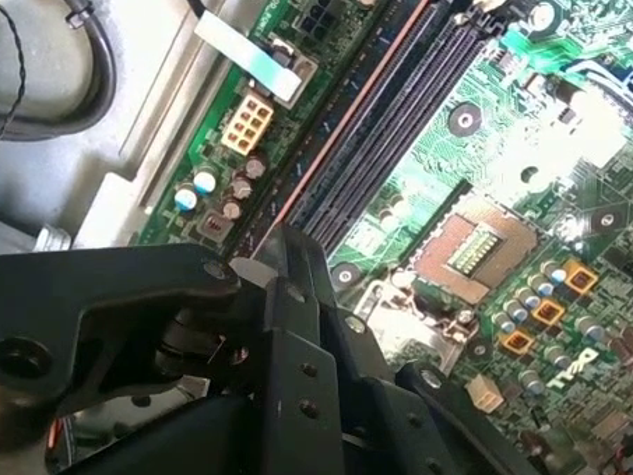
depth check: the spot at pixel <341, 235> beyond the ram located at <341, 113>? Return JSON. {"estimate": true}
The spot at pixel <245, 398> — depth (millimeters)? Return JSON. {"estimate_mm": 88}
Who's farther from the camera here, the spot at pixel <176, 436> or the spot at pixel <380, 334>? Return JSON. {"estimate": "spot at pixel <380, 334>"}
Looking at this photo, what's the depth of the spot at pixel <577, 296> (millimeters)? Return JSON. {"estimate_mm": 244}
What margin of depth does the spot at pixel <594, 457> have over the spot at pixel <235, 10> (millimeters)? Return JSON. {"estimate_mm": 75}
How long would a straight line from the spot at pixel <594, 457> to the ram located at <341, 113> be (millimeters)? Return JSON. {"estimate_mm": 211}
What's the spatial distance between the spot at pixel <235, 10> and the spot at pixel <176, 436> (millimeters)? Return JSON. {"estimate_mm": 158}
